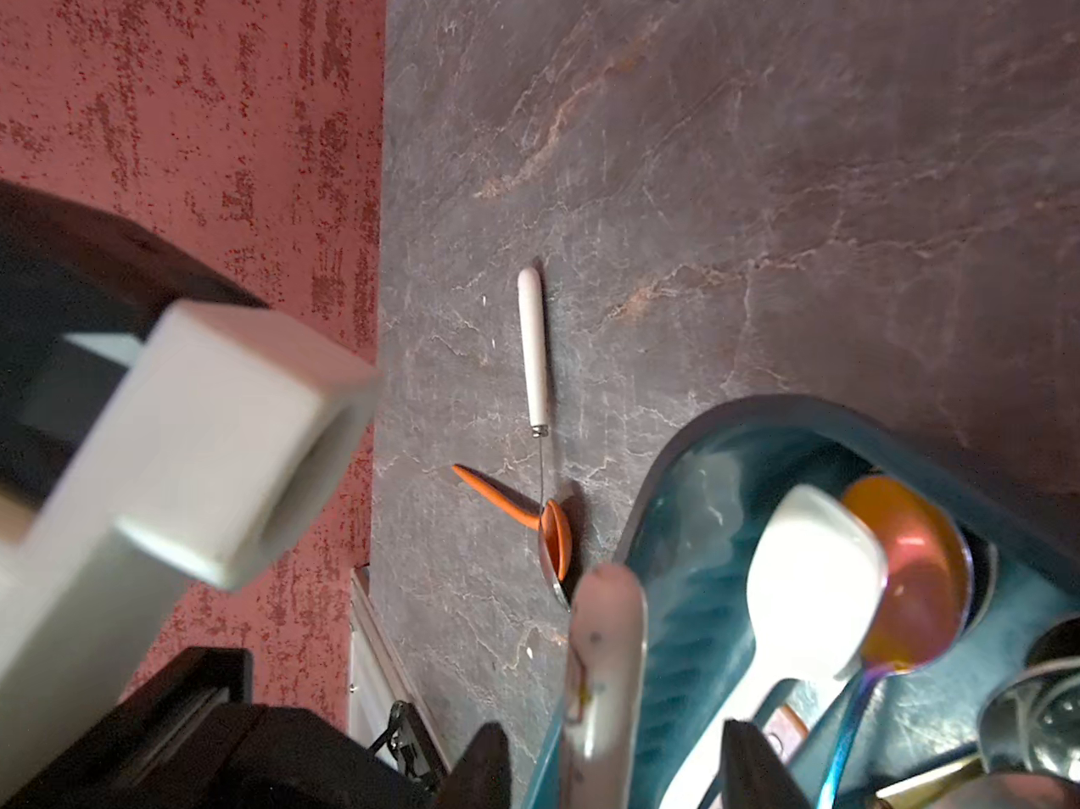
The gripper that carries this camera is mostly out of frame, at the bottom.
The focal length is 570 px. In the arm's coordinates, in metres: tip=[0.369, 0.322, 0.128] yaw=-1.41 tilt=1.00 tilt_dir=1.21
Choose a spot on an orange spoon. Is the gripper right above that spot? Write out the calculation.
Orange spoon: at (495, 496)
Where the gripper would land: (615, 759)
Offset right in the picture ≈ -0.261 m
Offset up in the picture ≈ 0.004 m
Picture right, in the arm's axes = (cos(yaw), sin(yaw)) = (cos(-1.41), sin(-1.41)) = (0.160, -0.987)
Picture up, in the arm's axes = (-sin(yaw), cos(yaw)) = (0.987, 0.160)
Move = offset right × picture right + offset up × picture up = -0.261 × (0.160, -0.987) + 0.004 × (0.987, 0.160) = (-0.038, 0.258) m
Target = tip + move = (0.369, 0.322) + (-0.038, 0.258) = (0.331, 0.580) m
Distance to move = √((-0.038)² + 0.258²) = 0.261 m
Lined up (within 0.02 m)? 0.261 ≥ 0.02, so no
